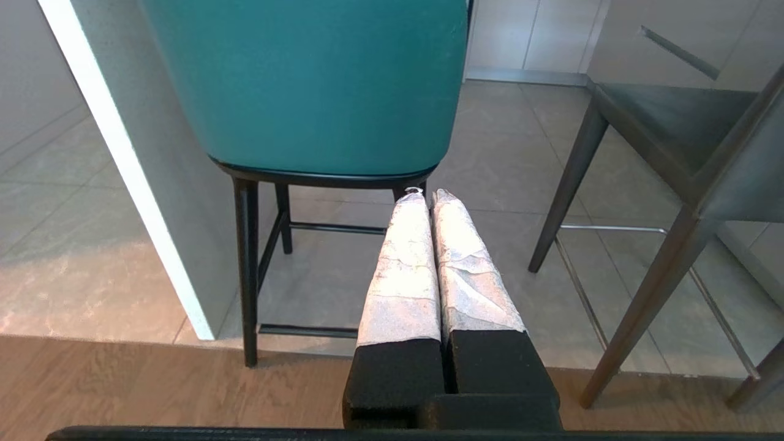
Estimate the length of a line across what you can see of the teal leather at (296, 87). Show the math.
True size ≈ 34.5 cm
Edges: (174, 87), (459, 87)
Size in the image = 459 − 174 = 285 px
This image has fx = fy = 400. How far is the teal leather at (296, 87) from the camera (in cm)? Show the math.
Distance = focal length × true size / size in the image = 400 × 34.5 / 285 = 48.4 cm
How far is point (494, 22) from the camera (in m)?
2.123
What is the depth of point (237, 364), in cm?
92.4
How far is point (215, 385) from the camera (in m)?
0.883
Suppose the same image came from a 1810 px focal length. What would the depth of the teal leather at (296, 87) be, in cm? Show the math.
Distance = focal length × true size / size in the image = 1810 × 34.5 / 285 = 219.1 cm
